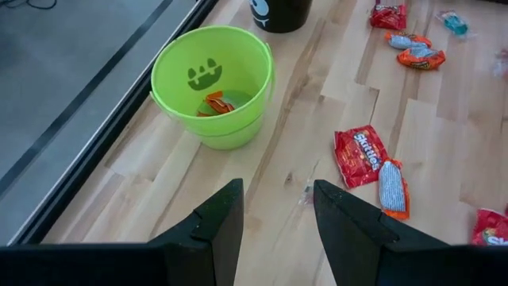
In order to align with the red candy packet near (360,151), should the arm translate left or right? -> Right.
How far apart sideways are the gripper tips and the green cup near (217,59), and in what direction in mm? -> 68 mm to the left.
Would the gripper still be short of the narrow orange-edged packet near (394,190) after advancing 130 mm in the direction it points? -> Yes.
